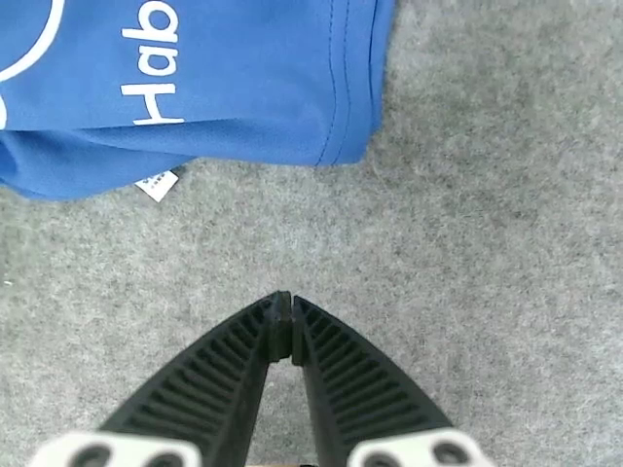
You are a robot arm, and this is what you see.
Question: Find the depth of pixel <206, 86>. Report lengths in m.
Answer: 0.163m

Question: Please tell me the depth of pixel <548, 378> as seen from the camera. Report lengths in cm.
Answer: 21.6cm

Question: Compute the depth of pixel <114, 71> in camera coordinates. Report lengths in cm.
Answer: 15.9cm

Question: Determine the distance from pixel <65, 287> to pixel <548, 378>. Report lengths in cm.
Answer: 23.3cm

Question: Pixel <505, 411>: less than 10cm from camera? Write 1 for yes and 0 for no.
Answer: 0

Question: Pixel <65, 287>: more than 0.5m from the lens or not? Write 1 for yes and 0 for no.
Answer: 0

